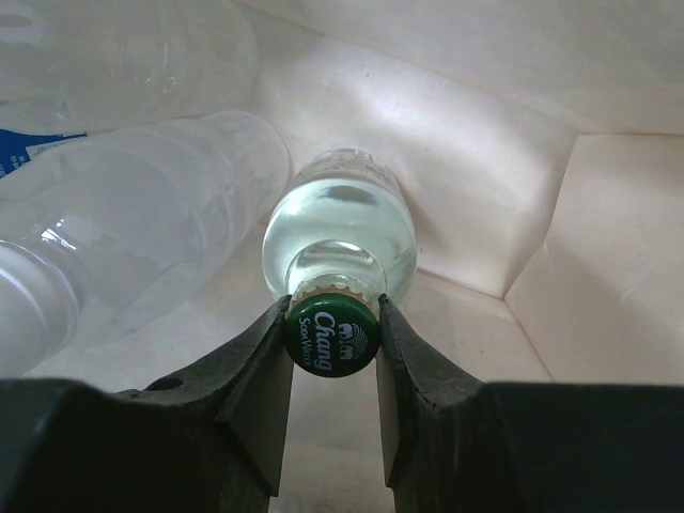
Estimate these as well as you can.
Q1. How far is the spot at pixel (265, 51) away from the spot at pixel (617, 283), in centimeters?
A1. 21.5

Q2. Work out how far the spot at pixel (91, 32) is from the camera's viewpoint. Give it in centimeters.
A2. 11.6

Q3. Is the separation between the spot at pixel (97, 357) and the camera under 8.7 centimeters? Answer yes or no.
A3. No

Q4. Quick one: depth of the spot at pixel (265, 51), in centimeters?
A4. 24.3

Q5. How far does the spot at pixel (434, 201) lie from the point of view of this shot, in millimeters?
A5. 269

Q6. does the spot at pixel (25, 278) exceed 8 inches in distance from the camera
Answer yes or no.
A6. No

